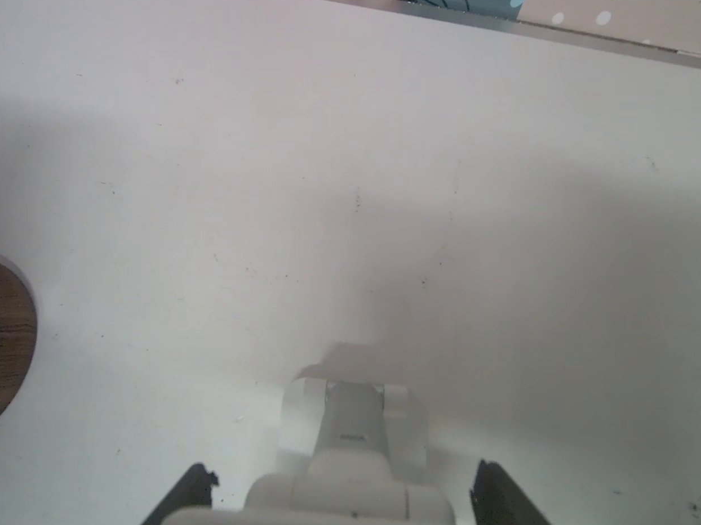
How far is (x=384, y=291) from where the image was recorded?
198 millimetres

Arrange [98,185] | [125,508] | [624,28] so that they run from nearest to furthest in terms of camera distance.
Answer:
1. [125,508]
2. [98,185]
3. [624,28]

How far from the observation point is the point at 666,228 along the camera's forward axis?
0.697 ft

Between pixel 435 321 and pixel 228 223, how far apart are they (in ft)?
0.40

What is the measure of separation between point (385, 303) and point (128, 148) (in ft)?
0.57

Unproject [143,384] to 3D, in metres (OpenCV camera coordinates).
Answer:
(-0.100, 0.055, 0.181)

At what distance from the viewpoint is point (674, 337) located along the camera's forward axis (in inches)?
7.61

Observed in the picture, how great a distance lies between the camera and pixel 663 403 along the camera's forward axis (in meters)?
0.18

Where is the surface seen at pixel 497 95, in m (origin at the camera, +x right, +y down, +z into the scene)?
(0.092, -0.097, 0.239)

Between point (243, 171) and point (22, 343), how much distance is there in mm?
135

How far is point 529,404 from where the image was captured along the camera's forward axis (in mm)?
182

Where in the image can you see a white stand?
[353,436]

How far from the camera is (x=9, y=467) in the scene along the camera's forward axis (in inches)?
6.65

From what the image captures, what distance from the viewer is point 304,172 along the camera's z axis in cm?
22.0

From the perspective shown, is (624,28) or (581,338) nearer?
(581,338)

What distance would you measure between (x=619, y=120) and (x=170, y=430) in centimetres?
29.9

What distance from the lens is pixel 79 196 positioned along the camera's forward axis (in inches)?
8.37

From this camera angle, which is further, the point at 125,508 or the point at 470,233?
the point at 470,233
